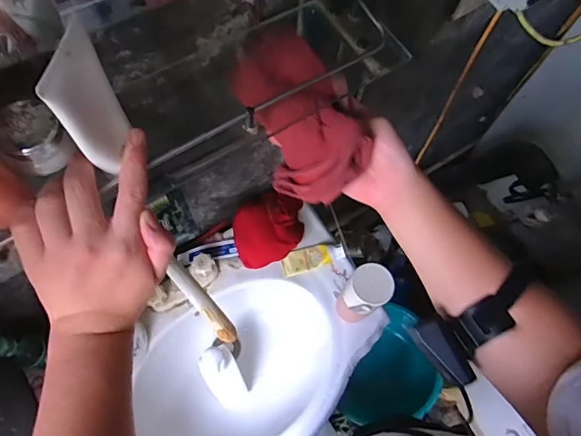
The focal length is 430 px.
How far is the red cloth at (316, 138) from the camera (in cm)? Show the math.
Edges: (246, 50), (350, 182)
Real size ≈ 17.4 cm
Size in the image = sqrt((350 - 246)^2 + (182 - 50)^2) = 168 px
Distance from the camera = focal length * real size / size in the image = 430 * 17.4 / 168 = 44.5 cm
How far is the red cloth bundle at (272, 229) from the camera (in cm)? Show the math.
Edges: (268, 190), (268, 264)
Real size ≈ 13.7 cm
Size in the image = 264 - 190 = 74 px
Distance from the camera = focal length * real size / size in the image = 430 * 13.7 / 74 = 79.6 cm
